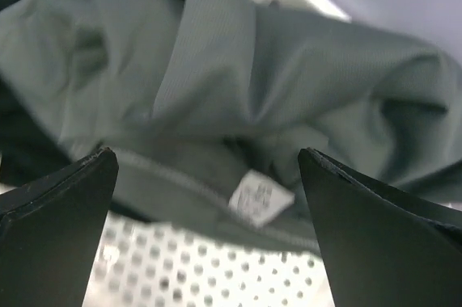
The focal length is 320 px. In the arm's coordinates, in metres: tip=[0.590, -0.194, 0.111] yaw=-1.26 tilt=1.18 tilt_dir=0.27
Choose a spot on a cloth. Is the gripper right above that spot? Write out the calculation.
Cloth: at (185, 82)
Where the gripper would land: (202, 162)
Error right in the picture ~ -0.011 m
Error up in the picture ~ 0.024 m
Picture right, in the arm's axes = (cos(yaw), sin(yaw)) = (cos(-1.26), sin(-1.26)) = (0.306, -0.952)
Picture up, in the arm's axes = (-sin(yaw), cos(yaw)) = (0.952, 0.306)
Move = error right * picture right + error up * picture up = -0.011 * (0.306, -0.952) + 0.024 * (0.952, 0.306) = (0.019, 0.018) m
Goal = tip + move = (0.590, -0.194) + (0.019, 0.018) = (0.609, -0.176) m
Length of the move = sqrt(0.019**2 + 0.018**2) = 0.026 m
Lined up (within 0.02 m)? 0.026 >= 0.02, so no
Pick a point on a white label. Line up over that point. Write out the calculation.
White label: at (257, 199)
Where the gripper would land: (202, 162)
Error right in the picture ~ 0.028 m
Error up in the picture ~ -0.018 m
Picture right, in the arm's axes = (cos(yaw), sin(yaw)) = (cos(-1.26), sin(-1.26)) = (0.306, -0.952)
Picture up, in the arm's axes = (-sin(yaw), cos(yaw)) = (0.952, 0.306)
Move = error right * picture right + error up * picture up = 0.028 * (0.306, -0.952) + (-0.018) * (0.952, 0.306) = (-0.009, -0.032) m
Goal = tip + move = (0.590, -0.194) + (-0.009, -0.032) = (0.581, -0.226) m
Length of the move = sqrt((-0.009)**2 + (-0.032)**2) = 0.033 m
Lined up before moving (within 0.02 m)? 0.033 >= 0.02, so no
